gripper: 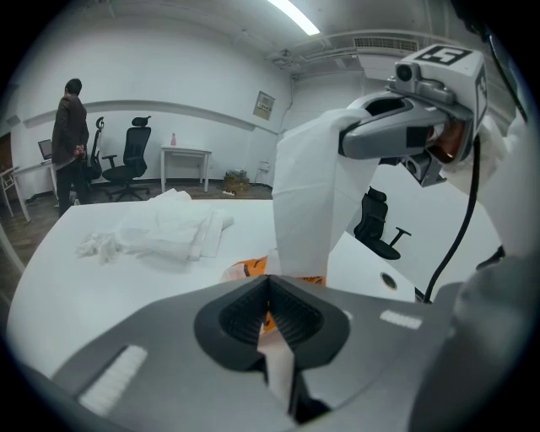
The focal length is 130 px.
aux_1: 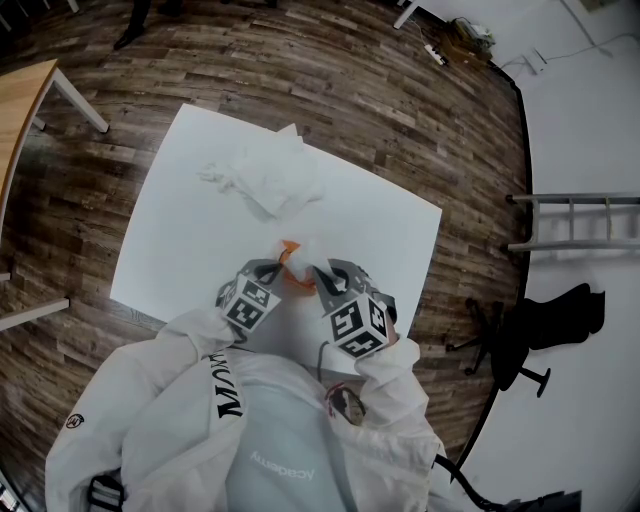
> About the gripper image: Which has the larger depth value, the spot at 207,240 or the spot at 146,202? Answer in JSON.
{"estimate": "spot at 146,202"}
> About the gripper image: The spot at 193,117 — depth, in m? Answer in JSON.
{"estimate_m": 1.57}
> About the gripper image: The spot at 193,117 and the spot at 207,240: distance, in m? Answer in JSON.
{"estimate_m": 2.33}
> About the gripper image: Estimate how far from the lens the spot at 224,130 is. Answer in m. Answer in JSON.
{"estimate_m": 1.95}
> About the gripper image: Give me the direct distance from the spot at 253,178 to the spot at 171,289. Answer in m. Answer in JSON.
{"estimate_m": 2.91}
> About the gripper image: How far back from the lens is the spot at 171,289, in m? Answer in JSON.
{"estimate_m": 0.13}
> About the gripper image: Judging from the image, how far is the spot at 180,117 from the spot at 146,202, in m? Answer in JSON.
{"estimate_m": 2.16}
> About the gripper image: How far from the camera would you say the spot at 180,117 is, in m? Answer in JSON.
{"estimate_m": 1.46}
